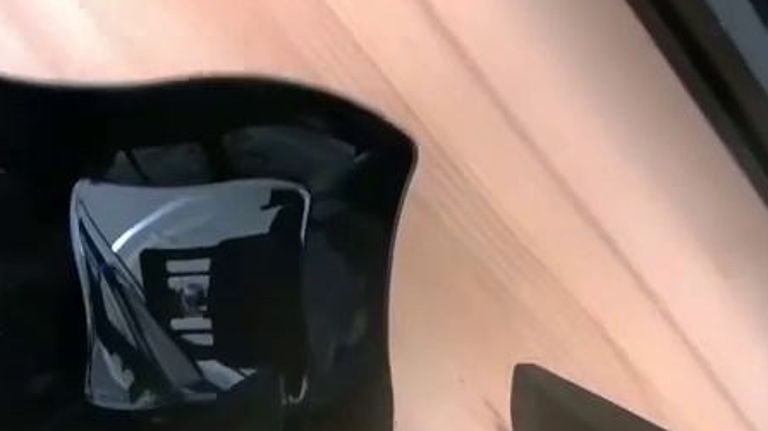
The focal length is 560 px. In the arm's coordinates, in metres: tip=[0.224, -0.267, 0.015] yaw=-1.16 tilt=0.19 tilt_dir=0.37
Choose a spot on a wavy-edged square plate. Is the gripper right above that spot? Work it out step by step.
Wavy-edged square plate: at (131, 291)
Going straight down, the gripper lands at: (394, 353)
Gap right in the image ≈ -0.061 m
Gap up in the image ≈ 0.016 m
Image right, in the arm's axes = (cos(yaw), sin(yaw)) = (cos(-1.16), sin(-1.16)) = (0.399, -0.917)
Image up, in the arm's axes = (-sin(yaw), cos(yaw)) = (0.917, 0.399)
Move = gap right · image right + gap up · image up = -0.061 · (0.399, -0.917) + 0.016 · (0.917, 0.399) = (-0.010, 0.062) m
Target = tip + move = (0.224, -0.267) + (-0.010, 0.062) = (0.214, -0.205) m
Distance to move = √((-0.010)² + 0.062²) = 0.063 m
Lined up (within 0.02 m)? 0.063 ≥ 0.02, so no
